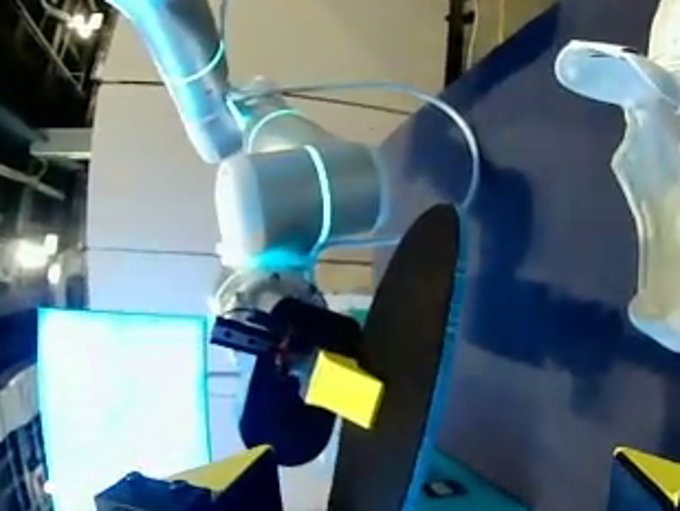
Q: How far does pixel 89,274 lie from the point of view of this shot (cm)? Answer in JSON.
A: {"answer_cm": 212.3}
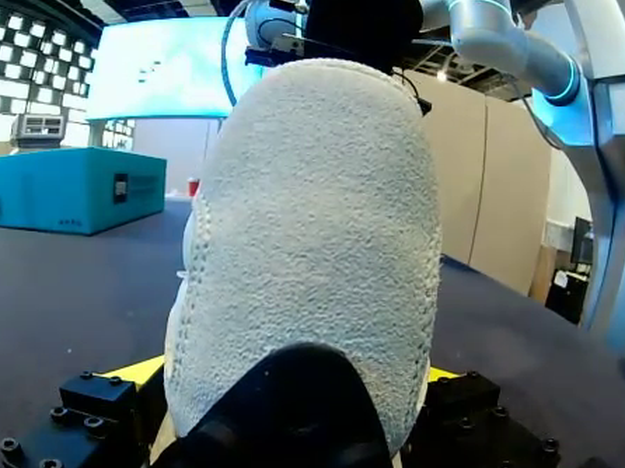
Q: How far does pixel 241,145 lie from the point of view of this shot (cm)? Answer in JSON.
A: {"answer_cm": 7.6}
